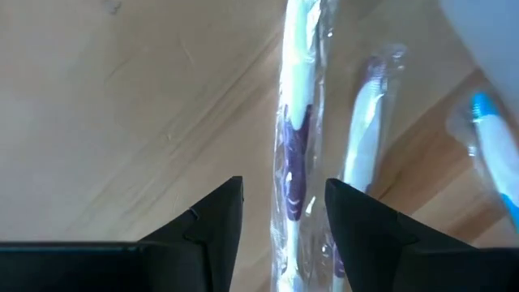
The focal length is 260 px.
which way to nudge the arm for the toothbrush at (x=499, y=151), left or right
Right

The toothbrush at (x=499, y=151): how far in front of the fingers, along the direction the hand points? A rough figure will do.
1 inch

